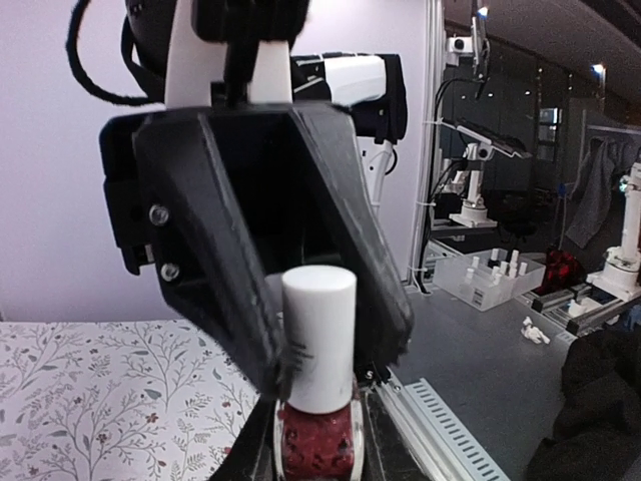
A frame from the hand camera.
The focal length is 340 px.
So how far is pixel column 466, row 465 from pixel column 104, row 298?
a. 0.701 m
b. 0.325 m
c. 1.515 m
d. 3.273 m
a. 0.701 m

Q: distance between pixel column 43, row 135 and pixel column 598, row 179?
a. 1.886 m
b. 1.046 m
a. 1.886 m

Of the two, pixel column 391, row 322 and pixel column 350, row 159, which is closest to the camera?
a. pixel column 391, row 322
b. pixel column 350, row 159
a. pixel column 391, row 322

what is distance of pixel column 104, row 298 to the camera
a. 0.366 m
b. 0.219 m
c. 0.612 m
c. 0.612 m

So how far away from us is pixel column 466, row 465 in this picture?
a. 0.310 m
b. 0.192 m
a. 0.310 m

